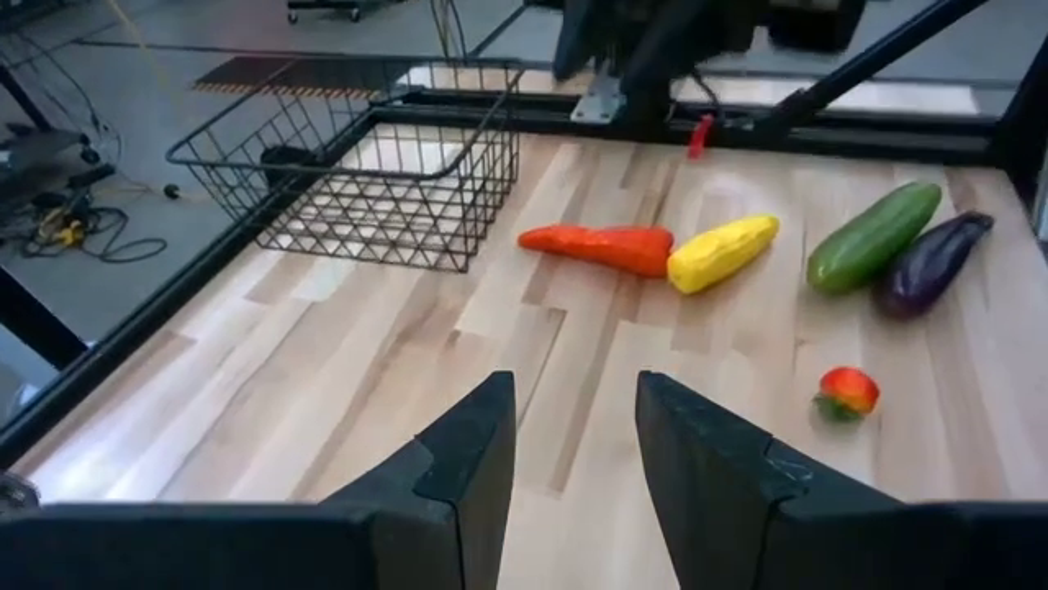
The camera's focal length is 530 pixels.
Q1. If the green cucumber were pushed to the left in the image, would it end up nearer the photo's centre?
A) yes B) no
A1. A

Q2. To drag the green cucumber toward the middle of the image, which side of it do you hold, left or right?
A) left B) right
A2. A

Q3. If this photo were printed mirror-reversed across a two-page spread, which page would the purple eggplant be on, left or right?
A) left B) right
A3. A

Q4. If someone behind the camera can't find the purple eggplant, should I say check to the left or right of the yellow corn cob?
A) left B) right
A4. B

